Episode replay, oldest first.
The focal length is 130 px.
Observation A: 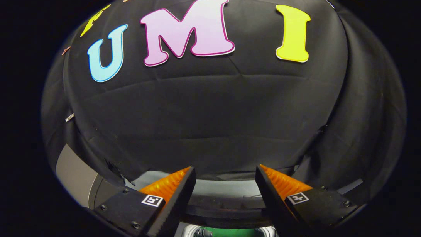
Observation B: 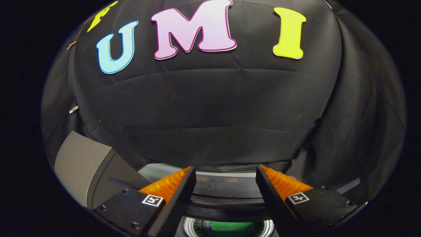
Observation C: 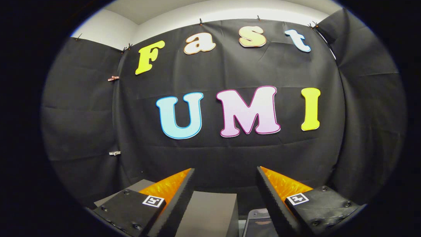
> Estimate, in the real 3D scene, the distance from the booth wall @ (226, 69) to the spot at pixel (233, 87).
about 162mm
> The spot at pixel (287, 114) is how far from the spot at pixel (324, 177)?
about 734mm
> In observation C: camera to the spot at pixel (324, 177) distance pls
about 593mm
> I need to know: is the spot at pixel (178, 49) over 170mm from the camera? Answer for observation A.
yes
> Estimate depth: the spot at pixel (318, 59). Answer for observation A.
about 350mm
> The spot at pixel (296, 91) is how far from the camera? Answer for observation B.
about 528mm
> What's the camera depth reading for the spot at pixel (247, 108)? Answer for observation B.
about 616mm
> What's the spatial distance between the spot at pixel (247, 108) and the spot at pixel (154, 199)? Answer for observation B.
about 606mm
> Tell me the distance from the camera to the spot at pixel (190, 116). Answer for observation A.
about 576mm
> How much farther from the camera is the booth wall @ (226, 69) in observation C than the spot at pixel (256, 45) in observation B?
342mm
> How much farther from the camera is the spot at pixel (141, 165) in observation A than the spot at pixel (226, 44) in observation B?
457mm
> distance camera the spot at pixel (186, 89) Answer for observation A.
about 501mm
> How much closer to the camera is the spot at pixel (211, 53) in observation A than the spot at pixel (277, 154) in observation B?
427mm
